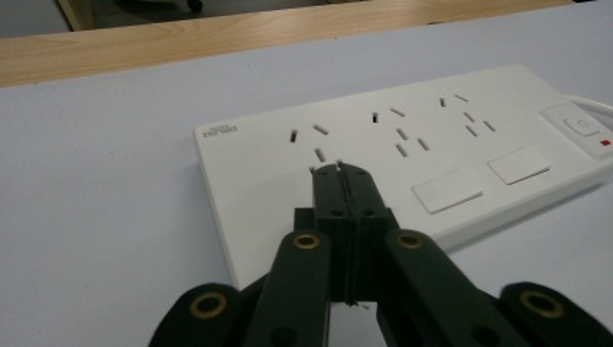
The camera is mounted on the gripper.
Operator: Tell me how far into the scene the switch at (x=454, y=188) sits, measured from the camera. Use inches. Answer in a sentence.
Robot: The switch at (x=454, y=188) sits 5.3 inches from the camera.
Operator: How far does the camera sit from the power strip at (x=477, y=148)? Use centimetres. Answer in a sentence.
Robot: Seen from the camera, the power strip at (x=477, y=148) lies at a depth of 15.2 centimetres.
